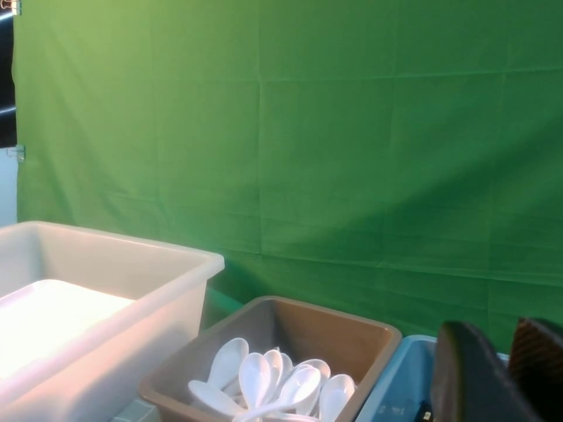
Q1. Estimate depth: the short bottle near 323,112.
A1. No short bottle in view, so I can't say.

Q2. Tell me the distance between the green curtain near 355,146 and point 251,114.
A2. roughly 16.6 centimeters

